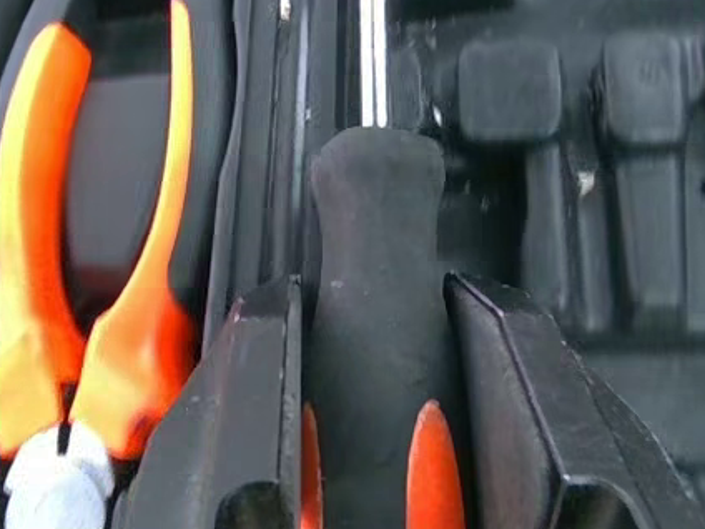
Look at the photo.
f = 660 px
Q1. How much distance separates the camera from the long screwdriver @ x=369, y=413, in cm? Roughly is fine. Number only.
A1. 8

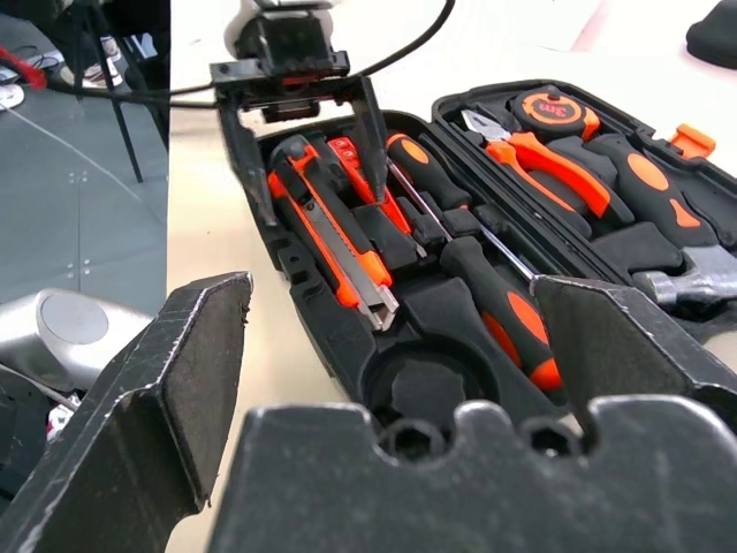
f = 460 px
Q2. How much distance separates the camera from the orange tester screwdriver @ x=348, y=161, in cm? Roughly is fine. Number only.
A2. 29

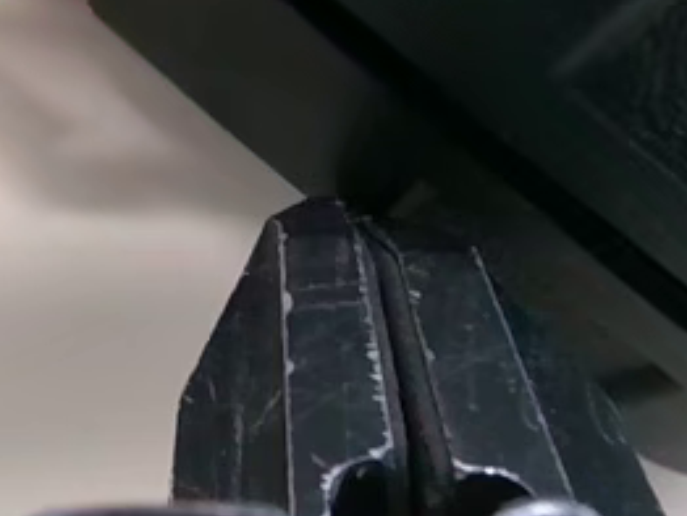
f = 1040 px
Q3. How much distance separates the camera from the spot at pixel x=557, y=32, in cm? Roughly is fine. Number only.
A3. 7

